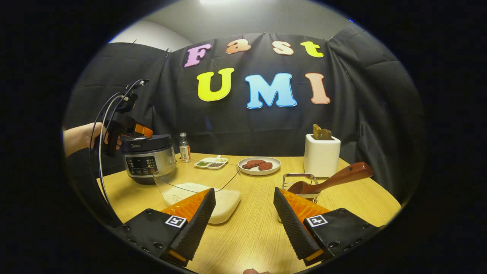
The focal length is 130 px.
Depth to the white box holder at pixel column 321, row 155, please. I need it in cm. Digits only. 36.1
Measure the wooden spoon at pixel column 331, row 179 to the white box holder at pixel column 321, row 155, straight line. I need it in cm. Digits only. 23.9
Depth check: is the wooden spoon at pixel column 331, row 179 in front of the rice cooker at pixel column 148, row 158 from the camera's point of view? yes
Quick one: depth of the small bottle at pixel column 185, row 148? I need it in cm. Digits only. 63.7
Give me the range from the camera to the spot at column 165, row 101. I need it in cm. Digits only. 86.8
